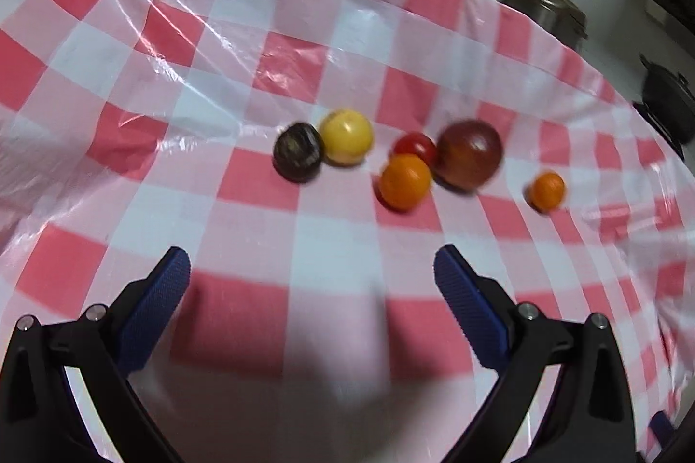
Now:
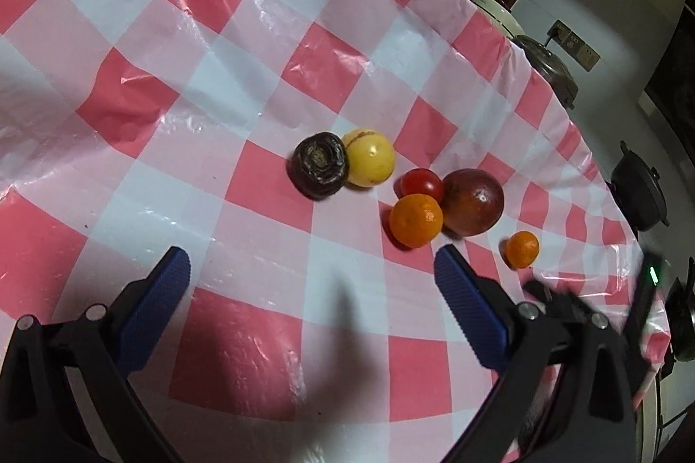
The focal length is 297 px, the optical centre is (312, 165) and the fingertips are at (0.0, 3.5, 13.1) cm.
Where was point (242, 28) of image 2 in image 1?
[207, 56]
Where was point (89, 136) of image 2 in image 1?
[101, 171]
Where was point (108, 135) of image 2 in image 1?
[117, 168]
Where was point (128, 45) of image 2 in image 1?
[117, 96]
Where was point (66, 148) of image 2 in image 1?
[86, 185]
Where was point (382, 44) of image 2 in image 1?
[336, 30]
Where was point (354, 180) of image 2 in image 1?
[335, 158]
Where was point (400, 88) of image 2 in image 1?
[367, 64]
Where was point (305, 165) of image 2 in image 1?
[284, 155]
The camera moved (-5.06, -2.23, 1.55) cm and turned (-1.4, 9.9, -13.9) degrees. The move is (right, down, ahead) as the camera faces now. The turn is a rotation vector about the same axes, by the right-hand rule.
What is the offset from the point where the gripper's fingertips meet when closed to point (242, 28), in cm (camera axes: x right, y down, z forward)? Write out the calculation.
Same point in image 1: (207, 56)
Lens distortion: significant, but it mostly cancels in the depth
With the camera's turn undone = (207, 56) rotated by (1.4, -9.9, 13.9) degrees = (178, 9)
Disparity in x = 178 - 242 = -64 px
Pixels from centre = 178 - 312 = -134 px
Depth = (focal length * move right - pixels from centre * move ahead) / disparity = (297 * (-5.06) - (-134) * 1.55) / (-64) = (-1502.82 - (-207.7)) / (-64) = -1295.12 / (-64) = 20.2 cm
Right of the camera ≈ -5.3 cm
Down from the camera ≈ -10.3 cm
Offset = (right, down, depth) - fingertips = (-5.3, -10.3, 20.2) - (0.0, 3.5, 13.1) = (-5.3, -13.8, 7.1) cm
Between the fingers? no
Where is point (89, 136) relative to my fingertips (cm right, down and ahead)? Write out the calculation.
Same point in image 1: (101, 171)
Lens distortion: too large to triangulate
Depth by eye ≈ 12.8 cm
Right of the camera ≈ -12.2 cm
Down from the camera ≈ -1.6 cm
Offset = (right, down, depth) - fingertips = (-12.2, -1.6, 12.8) - (0.0, 3.5, 13.1) = (-12.2, -5.1, -0.3) cm
Between the fingers? no
